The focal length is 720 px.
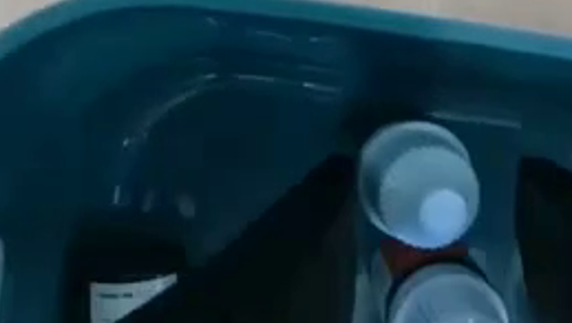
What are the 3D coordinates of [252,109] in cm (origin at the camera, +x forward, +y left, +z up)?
(13.7, 0.6, 1.0)

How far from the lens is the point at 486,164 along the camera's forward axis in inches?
5.46

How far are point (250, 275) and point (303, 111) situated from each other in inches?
2.73

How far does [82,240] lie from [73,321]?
1.3cm

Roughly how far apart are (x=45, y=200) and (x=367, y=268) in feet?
0.193

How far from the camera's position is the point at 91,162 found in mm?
130

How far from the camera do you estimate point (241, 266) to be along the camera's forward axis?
0.073 meters

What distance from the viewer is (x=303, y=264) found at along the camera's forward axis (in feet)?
0.237

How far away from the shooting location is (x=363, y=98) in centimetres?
13.6

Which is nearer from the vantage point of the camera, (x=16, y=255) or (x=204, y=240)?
(x=16, y=255)

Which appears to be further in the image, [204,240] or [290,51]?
[204,240]

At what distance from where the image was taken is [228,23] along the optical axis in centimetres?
8.4

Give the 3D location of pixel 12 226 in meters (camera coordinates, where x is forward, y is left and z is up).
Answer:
(0.105, 0.037, -0.008)

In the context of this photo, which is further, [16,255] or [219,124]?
[219,124]

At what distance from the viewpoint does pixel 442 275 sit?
11.1 cm

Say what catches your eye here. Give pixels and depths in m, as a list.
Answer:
- grey-blue tray (71, 116): 0.111 m

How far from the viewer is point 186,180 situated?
140 mm

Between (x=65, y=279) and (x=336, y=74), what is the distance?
2.23 inches
